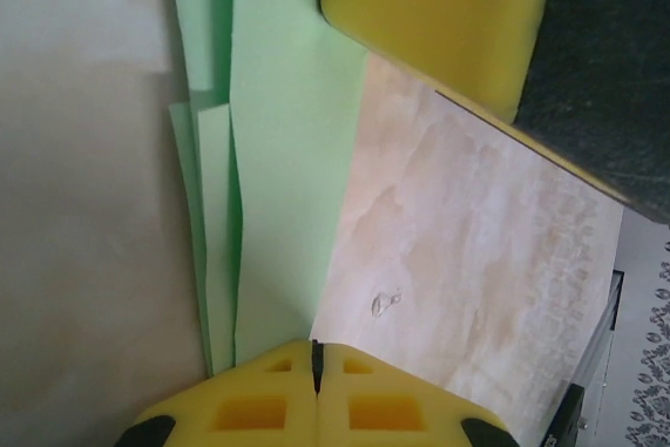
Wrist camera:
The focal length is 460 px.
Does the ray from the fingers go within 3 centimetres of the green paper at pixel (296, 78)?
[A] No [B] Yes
[A] No
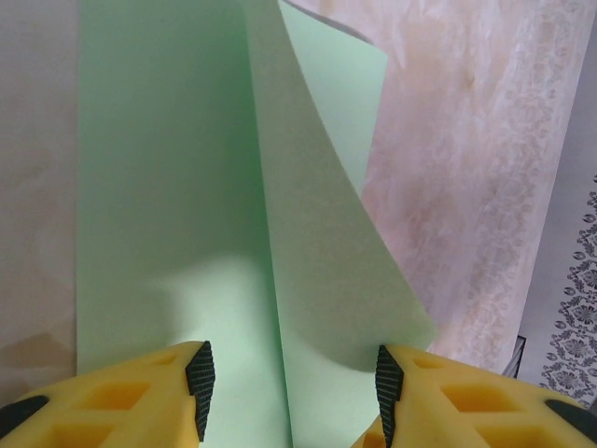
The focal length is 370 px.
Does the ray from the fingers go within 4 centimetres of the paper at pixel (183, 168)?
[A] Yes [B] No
[B] No
